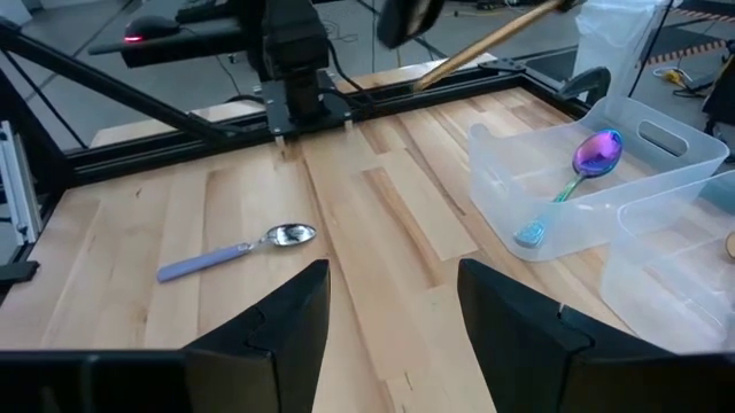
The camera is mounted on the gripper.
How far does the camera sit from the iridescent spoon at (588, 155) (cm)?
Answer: 40.8 centimeters.
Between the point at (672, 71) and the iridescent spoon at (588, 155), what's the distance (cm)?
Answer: 281.5 centimeters.
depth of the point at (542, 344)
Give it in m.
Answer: 0.067 meters.
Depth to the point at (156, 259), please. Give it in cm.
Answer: 39.5 centimeters.
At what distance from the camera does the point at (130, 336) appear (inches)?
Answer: 12.8 inches.
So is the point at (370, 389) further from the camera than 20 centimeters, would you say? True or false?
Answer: True.
